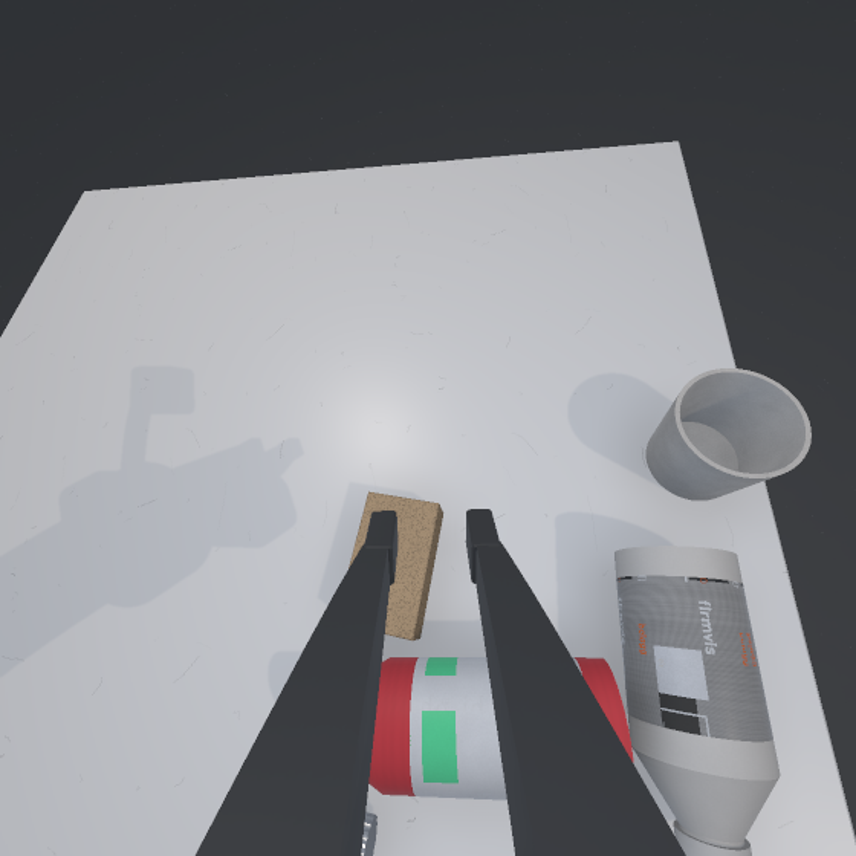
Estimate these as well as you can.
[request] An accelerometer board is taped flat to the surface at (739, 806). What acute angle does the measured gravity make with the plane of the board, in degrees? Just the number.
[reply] 55
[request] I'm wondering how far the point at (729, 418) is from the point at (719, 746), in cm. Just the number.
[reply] 19
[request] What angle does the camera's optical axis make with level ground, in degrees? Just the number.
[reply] 65
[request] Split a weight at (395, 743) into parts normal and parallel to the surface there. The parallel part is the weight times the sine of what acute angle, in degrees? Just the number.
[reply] 6
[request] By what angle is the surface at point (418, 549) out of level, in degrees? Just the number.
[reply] 0
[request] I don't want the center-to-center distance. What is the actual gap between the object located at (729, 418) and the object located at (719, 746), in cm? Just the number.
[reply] 4
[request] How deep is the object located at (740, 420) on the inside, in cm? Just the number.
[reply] 6
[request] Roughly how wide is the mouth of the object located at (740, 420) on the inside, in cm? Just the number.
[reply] 6
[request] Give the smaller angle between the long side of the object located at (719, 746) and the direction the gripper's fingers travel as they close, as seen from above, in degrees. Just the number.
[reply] 84
